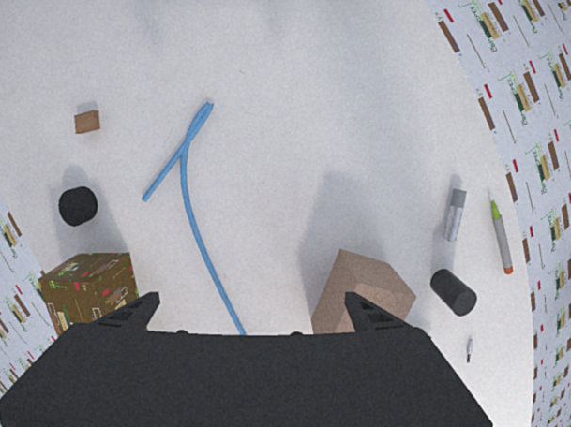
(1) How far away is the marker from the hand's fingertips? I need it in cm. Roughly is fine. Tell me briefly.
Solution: About 29 cm.
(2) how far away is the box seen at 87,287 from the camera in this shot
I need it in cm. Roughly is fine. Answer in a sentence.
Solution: It's roughly 22 cm from the lens.
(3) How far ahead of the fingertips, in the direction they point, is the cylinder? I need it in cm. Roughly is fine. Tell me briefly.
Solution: Estimated 10 cm.
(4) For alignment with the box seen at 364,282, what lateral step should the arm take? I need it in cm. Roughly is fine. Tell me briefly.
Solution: Close to 8 cm to the right.
